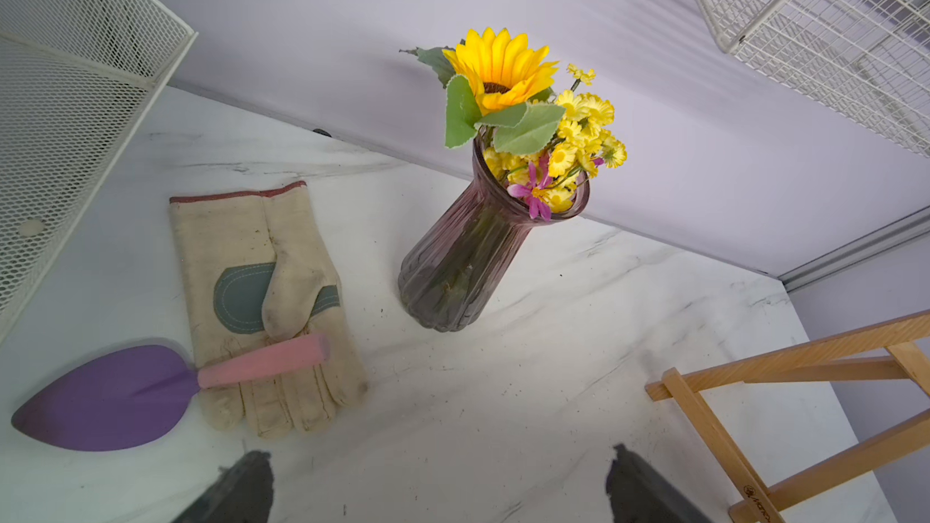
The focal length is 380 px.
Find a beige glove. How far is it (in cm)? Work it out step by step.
Position in the image: (231, 230)
Edges: (252, 192), (288, 430)
Apparent span = sqrt((288 - 252)^2 + (430 - 192)^2) = 241 px
Actual span: about 23.4 cm
Depth = focal length * actual span / apparent span = 380 * 23.4 / 241 = 36.9 cm
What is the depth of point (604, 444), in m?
0.44
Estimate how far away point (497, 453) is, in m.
0.39
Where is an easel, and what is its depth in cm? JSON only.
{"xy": [810, 361], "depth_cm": 40.1}
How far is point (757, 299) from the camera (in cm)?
70.6
